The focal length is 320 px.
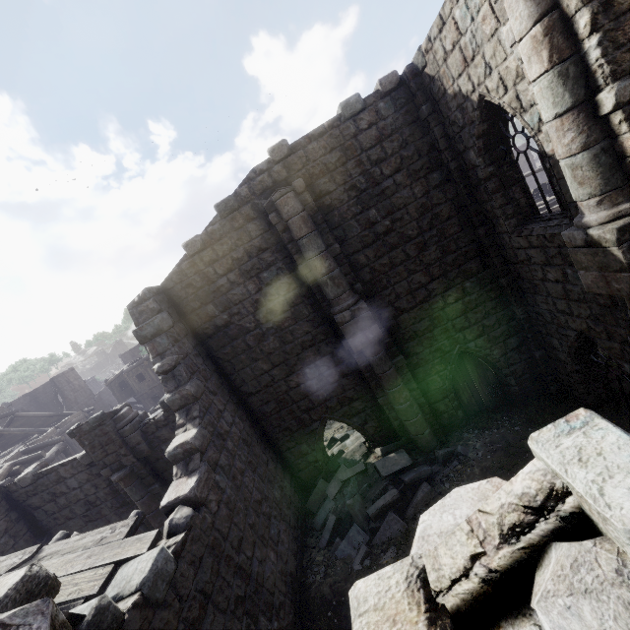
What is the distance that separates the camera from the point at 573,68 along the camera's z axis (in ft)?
14.2

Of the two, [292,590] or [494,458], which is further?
[494,458]

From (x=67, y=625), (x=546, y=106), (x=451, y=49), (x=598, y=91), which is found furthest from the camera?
(x=451, y=49)

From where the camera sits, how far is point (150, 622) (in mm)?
4422

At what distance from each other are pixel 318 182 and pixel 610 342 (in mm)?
8119

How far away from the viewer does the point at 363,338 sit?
9258mm

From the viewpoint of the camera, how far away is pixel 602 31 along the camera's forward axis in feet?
13.0

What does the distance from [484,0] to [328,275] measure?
20.1ft

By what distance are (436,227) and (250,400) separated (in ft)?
26.3

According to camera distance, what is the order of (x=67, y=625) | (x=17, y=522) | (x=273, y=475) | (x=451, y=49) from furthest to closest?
(x=17, y=522) > (x=273, y=475) > (x=451, y=49) > (x=67, y=625)

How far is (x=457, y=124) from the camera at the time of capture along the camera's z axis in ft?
25.8

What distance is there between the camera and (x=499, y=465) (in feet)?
28.4

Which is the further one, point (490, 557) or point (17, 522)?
point (17, 522)

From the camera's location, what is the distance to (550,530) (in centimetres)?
123

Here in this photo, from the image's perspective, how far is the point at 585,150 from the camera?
183 inches

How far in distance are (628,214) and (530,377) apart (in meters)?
7.18

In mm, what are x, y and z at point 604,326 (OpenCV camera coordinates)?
(6374, 249, 6926)

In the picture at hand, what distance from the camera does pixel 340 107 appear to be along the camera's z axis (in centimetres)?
862

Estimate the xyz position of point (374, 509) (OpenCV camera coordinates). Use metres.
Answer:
(1.67, 5.45, 8.84)

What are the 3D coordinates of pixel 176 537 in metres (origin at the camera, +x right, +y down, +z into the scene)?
(-2.50, 4.04, 5.70)

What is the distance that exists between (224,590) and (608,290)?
28.3 feet

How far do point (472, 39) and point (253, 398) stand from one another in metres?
10.5
